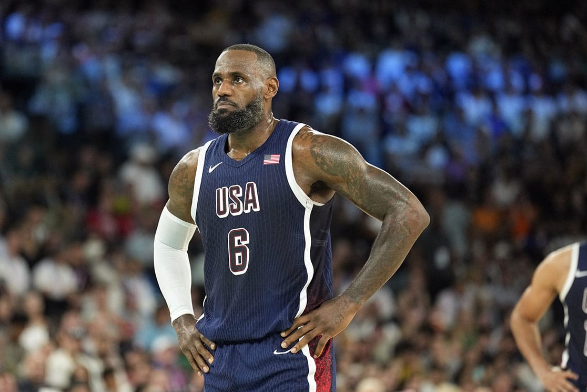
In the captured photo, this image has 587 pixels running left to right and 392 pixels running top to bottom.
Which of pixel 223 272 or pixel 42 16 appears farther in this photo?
pixel 42 16

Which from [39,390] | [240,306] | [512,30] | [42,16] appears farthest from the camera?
[512,30]

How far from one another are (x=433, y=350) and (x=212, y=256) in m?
16.3

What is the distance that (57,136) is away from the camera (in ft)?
93.5

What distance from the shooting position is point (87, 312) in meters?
23.4

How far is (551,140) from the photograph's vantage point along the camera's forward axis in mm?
35698

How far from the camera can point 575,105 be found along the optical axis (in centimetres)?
3711

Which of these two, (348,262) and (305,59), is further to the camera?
(305,59)

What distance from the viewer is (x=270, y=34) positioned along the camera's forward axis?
36.4 meters

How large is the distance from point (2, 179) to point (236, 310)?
694 inches

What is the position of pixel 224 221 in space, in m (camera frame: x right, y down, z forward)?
(-0.32, 0.12, 9.02)

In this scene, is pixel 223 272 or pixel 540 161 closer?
pixel 223 272

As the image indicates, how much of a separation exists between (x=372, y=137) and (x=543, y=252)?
3.68m

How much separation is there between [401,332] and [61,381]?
282 inches

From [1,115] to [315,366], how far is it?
19257mm

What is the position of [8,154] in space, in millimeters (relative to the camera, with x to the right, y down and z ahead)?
(-3986, -584, 26823)

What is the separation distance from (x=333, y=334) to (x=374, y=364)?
15075 millimetres

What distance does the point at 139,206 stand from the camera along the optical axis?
27402mm

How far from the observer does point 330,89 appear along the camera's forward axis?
34.5 meters

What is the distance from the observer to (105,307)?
23.7m

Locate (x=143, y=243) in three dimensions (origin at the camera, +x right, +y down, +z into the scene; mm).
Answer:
(-2100, 668, 26948)

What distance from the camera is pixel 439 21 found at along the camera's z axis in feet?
130

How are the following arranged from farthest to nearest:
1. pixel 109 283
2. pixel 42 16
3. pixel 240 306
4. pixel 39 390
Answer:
1. pixel 42 16
2. pixel 109 283
3. pixel 39 390
4. pixel 240 306
